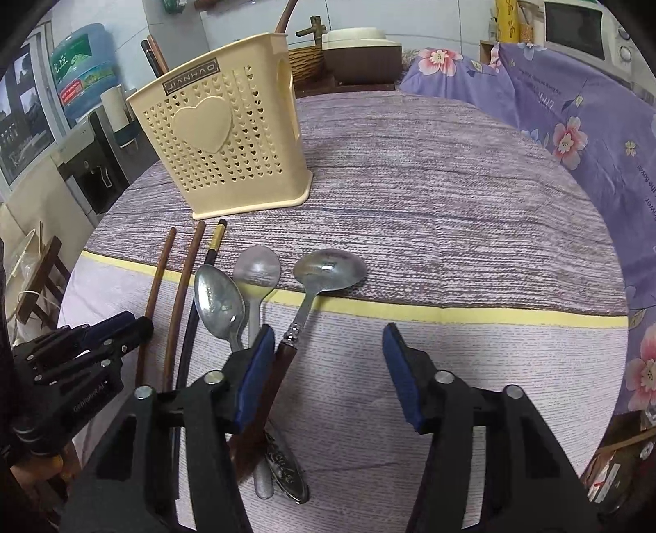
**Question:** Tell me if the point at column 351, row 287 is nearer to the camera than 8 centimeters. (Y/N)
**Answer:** N

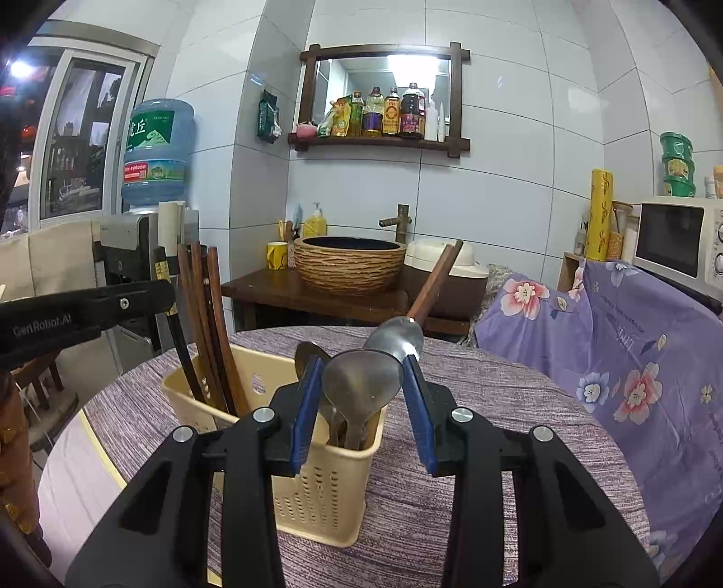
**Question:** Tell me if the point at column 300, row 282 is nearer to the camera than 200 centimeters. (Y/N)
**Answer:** Y

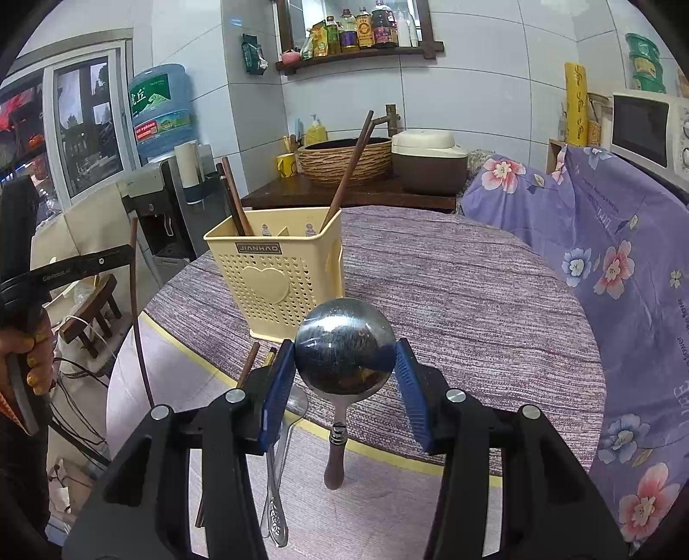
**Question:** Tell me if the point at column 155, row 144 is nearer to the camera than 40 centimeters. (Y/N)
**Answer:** N

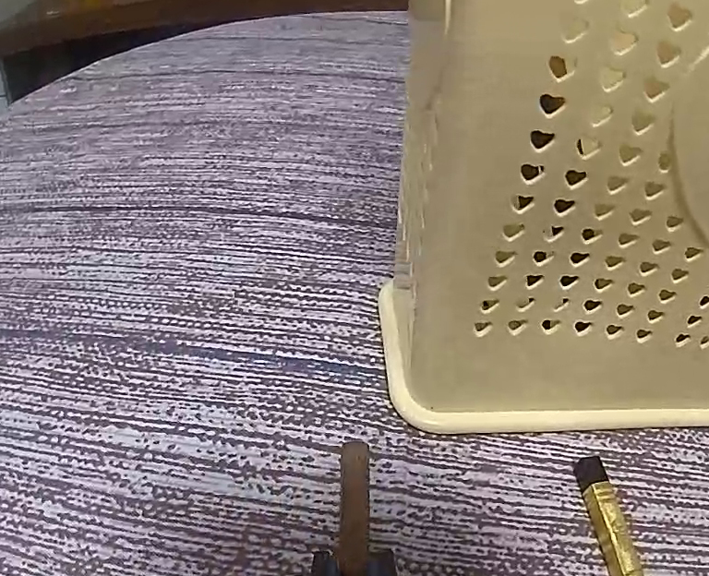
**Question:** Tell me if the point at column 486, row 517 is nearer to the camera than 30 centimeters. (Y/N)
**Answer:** Y

